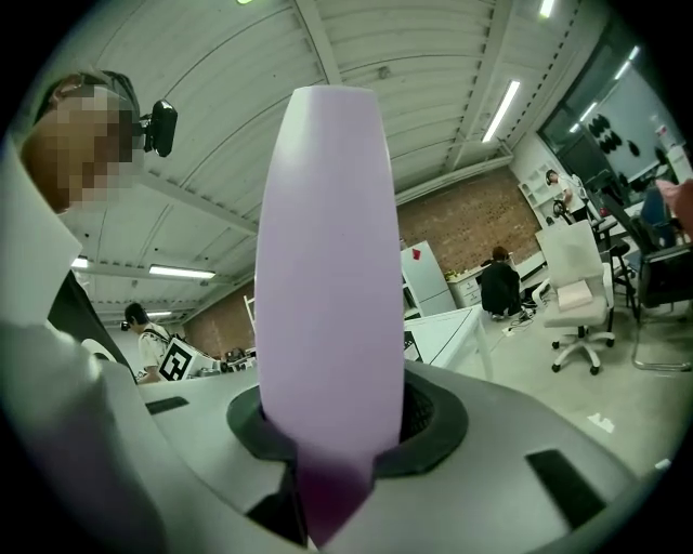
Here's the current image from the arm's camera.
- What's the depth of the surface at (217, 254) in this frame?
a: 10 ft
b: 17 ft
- a: 10 ft
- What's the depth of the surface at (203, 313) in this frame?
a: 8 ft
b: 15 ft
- b: 15 ft
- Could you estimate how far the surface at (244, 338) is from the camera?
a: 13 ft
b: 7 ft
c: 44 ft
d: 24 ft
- a: 13 ft
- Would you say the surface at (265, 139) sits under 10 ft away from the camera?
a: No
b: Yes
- b: Yes
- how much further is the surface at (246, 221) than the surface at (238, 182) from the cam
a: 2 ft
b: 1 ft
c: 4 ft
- a: 2 ft
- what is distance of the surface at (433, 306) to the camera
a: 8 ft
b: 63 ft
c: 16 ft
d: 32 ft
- a: 8 ft
